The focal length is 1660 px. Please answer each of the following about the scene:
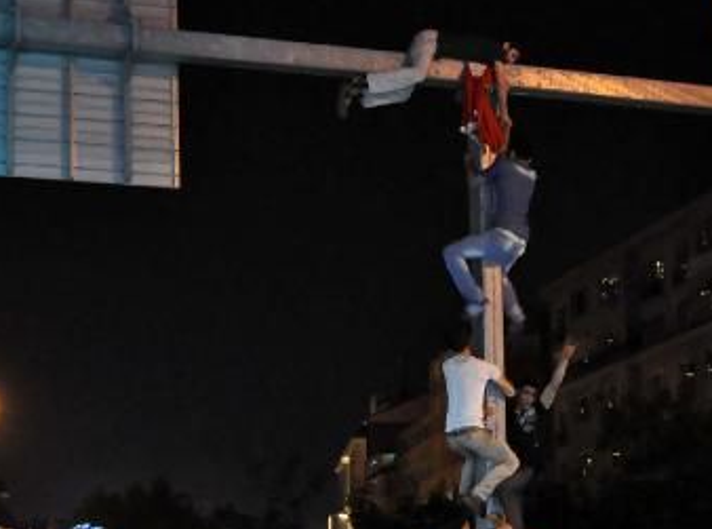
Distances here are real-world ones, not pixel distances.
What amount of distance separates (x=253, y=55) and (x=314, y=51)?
21.6 inches

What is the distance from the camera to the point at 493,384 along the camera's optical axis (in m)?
13.8

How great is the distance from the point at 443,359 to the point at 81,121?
406 cm

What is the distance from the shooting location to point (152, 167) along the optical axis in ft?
51.5

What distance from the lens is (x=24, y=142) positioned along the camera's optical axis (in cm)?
1534

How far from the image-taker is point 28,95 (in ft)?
50.0

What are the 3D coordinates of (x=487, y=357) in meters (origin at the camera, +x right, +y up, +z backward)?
(1.14, -0.80, -14.33)

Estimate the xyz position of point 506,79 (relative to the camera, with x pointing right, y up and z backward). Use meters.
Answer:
(1.35, 1.66, -14.90)

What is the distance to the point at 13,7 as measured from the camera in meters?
15.3

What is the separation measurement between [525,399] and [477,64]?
304 cm

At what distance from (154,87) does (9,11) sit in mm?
1470

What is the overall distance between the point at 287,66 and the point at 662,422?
43.0 meters

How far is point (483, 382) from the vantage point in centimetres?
1374

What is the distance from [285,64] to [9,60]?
2.63m

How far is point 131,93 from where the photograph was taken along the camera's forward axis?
50.5ft

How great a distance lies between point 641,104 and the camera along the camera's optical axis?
50.7ft

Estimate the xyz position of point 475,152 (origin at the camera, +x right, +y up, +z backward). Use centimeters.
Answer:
(105, 98, -1462)

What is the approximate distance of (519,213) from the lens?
14.3 m
